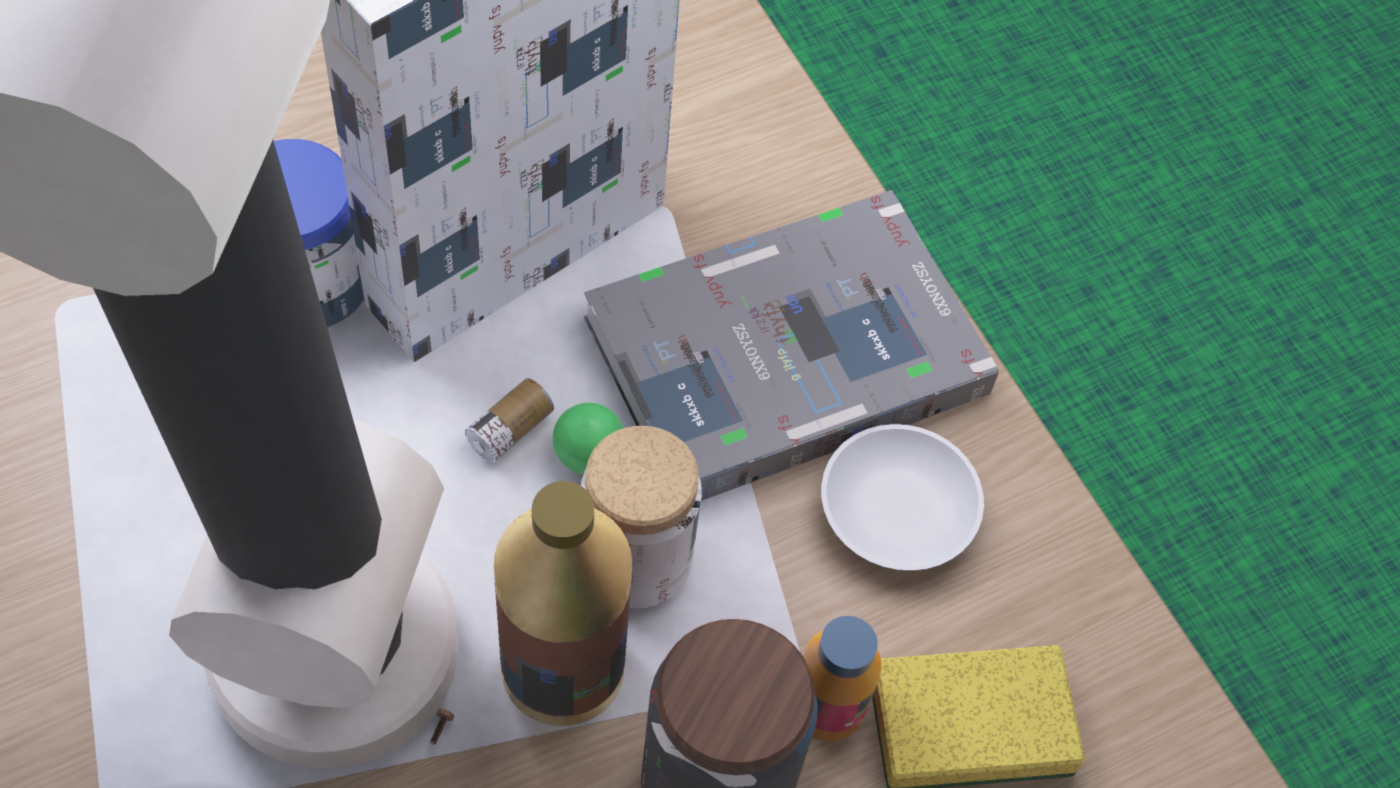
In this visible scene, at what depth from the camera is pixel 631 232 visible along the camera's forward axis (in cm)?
123.0

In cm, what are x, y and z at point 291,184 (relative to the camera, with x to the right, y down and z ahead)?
(-23.9, -12.2, 111.1)

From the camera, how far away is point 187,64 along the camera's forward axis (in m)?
0.60

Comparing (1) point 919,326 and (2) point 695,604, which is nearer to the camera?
(2) point 695,604

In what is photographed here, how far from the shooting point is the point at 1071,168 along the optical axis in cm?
230.6

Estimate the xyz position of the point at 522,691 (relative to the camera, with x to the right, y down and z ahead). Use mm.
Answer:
(-96, 161, 1033)

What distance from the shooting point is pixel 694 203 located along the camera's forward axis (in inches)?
49.07

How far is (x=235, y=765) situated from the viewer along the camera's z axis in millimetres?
1036

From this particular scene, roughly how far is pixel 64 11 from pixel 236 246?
11.9cm

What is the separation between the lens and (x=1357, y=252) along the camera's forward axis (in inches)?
89.33

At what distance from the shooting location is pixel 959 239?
2.24 meters

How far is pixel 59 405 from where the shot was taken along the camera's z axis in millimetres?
1142

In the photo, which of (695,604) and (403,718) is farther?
(695,604)

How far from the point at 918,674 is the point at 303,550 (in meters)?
0.37

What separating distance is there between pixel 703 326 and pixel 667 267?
4.8cm

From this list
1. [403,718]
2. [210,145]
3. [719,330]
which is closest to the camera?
[210,145]

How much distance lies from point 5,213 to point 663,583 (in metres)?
0.52
